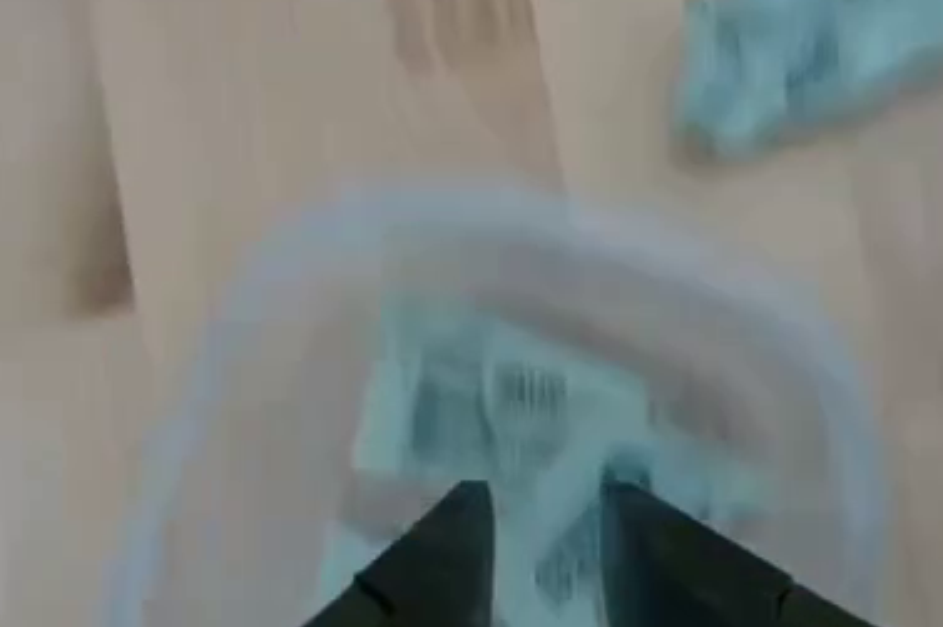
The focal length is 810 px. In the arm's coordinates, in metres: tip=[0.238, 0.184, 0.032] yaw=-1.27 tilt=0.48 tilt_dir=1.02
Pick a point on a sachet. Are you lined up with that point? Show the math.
Sachet: pixel (551, 593)
Spot straight below the gripper: (588, 480)
Offset right in the picture ≈ -0.007 m
Offset up in the picture ≈ -0.021 m
Picture right, in the arm's axes = (cos(yaw), sin(yaw)) = (cos(-1.27), sin(-1.27)) = (0.296, -0.955)
Picture up, in the arm's axes = (-sin(yaw), cos(yaw)) = (0.955, 0.296)
Move = offset right × picture right + offset up × picture up = -0.007 × (0.296, -0.955) + (-0.021) × (0.955, 0.296) = (-0.022, 0.000) m
New position = tip + move = (0.238, 0.184) + (-0.022, 0.000) = (0.216, 0.184) m
Length of the move = √((-0.022)² + 0.000²) = 0.022 m
Lined up (within 0.02 m)? 0.022 ≥ 0.02, so no
